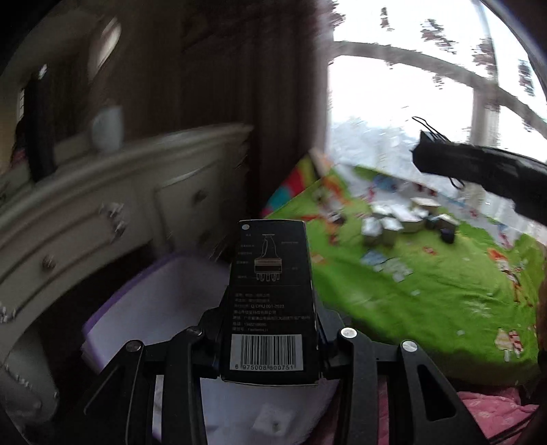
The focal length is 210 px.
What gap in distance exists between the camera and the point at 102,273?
1.162ft

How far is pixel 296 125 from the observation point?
0.537 metres

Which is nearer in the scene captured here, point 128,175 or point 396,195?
point 128,175

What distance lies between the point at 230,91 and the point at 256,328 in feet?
2.352

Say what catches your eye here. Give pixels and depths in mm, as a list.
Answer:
- black carton (269, 294): 90 mm

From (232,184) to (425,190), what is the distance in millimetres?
685

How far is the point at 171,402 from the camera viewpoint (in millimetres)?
40

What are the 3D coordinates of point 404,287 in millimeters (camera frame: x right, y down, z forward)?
(223, 86, 292)

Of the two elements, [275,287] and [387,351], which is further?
[275,287]

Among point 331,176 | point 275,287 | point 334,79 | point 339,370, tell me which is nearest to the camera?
point 339,370

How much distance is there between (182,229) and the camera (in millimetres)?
459

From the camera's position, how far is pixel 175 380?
49mm

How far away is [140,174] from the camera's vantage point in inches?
13.00

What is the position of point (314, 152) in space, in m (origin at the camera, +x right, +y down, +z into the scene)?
(0.119, -0.222, 0.523)

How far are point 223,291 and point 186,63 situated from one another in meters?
0.879

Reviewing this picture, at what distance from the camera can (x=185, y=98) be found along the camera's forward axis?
0.691 metres

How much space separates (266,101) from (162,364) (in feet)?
2.034

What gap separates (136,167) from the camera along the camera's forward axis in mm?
310
